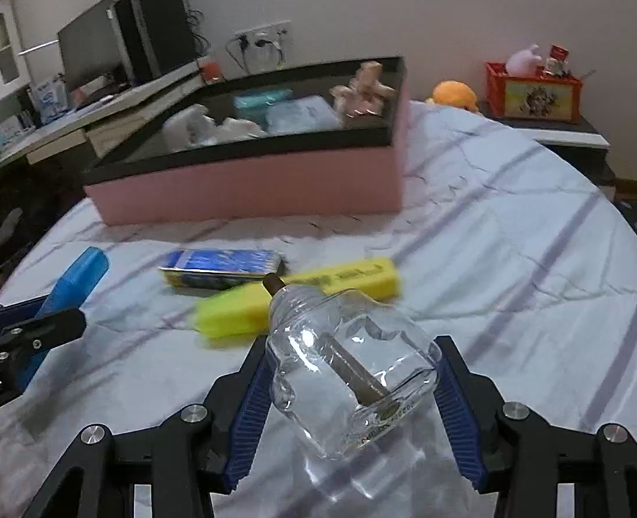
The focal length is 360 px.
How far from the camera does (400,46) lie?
113.7 centimetres

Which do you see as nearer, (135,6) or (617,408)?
(617,408)

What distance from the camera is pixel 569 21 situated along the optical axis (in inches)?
33.72

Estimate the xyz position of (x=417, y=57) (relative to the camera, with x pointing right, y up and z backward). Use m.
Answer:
(0.354, 0.750, -1.147)

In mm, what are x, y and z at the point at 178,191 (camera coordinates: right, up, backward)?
(-107, 50, -256)

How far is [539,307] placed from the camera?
142mm

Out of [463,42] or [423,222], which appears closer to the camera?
[423,222]

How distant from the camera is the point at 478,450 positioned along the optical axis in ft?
0.206

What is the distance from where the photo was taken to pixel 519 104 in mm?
971

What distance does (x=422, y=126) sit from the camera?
316 mm

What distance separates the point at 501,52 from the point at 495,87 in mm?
222

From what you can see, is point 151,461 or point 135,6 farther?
point 135,6

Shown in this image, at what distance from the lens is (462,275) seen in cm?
16.8

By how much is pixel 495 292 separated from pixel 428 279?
0.112ft

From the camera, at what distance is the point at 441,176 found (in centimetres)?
24.1

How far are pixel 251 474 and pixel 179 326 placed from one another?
97 millimetres

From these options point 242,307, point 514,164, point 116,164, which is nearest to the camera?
point 242,307

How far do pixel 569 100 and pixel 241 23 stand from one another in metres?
1.258

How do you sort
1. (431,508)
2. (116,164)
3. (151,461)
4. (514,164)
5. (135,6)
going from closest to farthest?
(151,461) < (431,508) < (514,164) < (116,164) < (135,6)

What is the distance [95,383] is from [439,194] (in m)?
0.241

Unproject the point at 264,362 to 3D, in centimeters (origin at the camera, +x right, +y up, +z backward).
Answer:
(-1.6, -3.1, -10.3)

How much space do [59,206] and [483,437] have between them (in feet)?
7.001

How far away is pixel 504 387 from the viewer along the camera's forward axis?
120mm
